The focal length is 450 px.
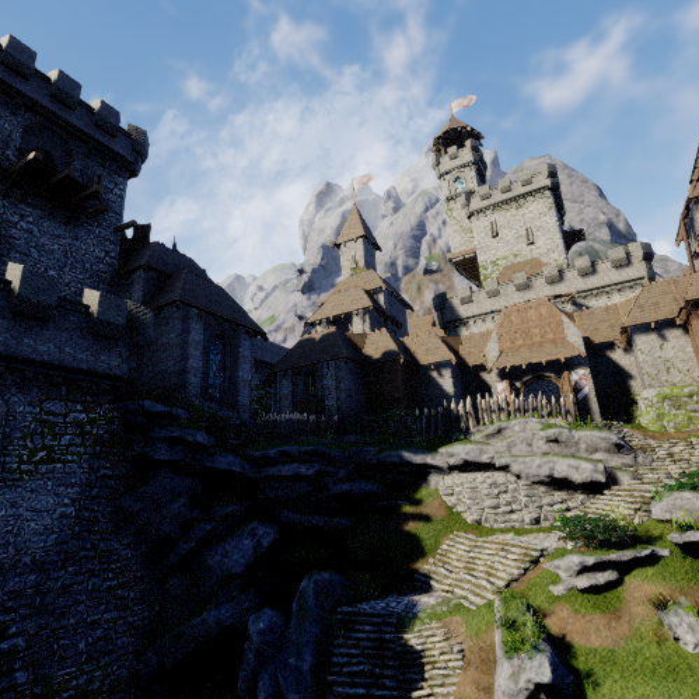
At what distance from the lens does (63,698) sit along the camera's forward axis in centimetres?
1542

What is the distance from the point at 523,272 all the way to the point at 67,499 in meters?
44.2

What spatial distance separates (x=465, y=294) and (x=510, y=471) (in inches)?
1183

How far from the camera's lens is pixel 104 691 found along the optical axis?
53.8 feet

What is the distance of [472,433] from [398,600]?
10434mm

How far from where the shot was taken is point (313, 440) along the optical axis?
24.5 meters

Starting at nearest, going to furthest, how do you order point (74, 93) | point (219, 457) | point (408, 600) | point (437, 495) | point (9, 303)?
point (9, 303) < point (408, 600) < point (219, 457) < point (437, 495) < point (74, 93)

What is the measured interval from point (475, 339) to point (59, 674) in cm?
3277

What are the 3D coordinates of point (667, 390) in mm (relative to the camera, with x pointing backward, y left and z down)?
(-27092, -19107, 2400)

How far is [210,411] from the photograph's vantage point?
23.7 m

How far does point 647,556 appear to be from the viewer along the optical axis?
14.7m

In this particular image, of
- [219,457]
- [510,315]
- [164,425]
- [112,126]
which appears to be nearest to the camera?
[164,425]

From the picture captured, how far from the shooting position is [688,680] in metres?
11.9

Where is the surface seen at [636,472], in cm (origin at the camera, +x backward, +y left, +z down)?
(-2098, -1329, 567)

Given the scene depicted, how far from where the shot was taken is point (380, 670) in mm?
15073

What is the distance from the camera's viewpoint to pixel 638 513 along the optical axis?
16.6m

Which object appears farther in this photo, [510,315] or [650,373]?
[510,315]

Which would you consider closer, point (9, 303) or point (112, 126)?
point (9, 303)

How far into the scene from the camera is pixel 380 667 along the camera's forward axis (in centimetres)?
1528

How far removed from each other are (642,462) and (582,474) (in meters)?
3.14

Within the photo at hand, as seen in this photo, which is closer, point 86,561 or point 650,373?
point 86,561

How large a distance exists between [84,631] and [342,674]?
9.56m

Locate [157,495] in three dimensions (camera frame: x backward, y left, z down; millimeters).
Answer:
(-19859, 8422, 6368)
